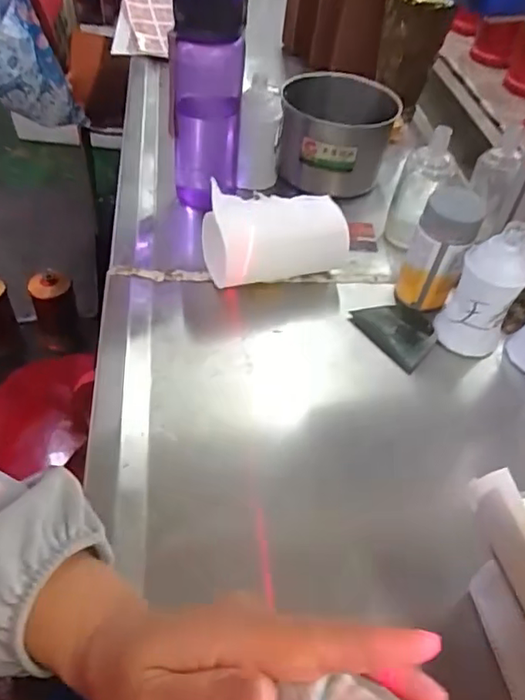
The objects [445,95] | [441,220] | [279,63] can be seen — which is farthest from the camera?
[279,63]

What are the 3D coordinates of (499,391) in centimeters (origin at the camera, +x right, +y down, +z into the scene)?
(22.3, 4.0, 55.4)

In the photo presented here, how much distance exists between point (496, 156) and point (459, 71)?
39.1cm

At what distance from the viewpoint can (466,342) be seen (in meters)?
0.533

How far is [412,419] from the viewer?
0.589 meters

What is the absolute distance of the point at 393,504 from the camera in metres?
0.616

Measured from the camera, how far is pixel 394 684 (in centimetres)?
22.7

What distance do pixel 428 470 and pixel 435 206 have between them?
268 millimetres

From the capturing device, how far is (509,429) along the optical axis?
56.1cm

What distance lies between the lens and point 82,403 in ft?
2.814

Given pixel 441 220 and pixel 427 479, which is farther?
pixel 427 479

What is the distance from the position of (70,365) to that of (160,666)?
2.209ft

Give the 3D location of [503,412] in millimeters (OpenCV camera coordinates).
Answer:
(229, 61, 557)

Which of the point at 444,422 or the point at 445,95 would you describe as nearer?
the point at 444,422

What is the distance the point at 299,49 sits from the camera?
1027 mm

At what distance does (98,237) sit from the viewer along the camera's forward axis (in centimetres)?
163.8

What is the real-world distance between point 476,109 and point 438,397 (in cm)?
50.3

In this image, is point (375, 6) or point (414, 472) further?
point (375, 6)

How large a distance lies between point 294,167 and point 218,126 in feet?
0.380

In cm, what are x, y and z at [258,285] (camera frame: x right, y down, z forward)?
(-0.5, -6.3, 58.0)

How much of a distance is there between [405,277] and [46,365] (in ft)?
1.764

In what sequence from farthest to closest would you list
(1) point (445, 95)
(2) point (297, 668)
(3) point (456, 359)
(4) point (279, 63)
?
(4) point (279, 63) > (1) point (445, 95) > (3) point (456, 359) > (2) point (297, 668)

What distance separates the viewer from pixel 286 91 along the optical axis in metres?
0.715
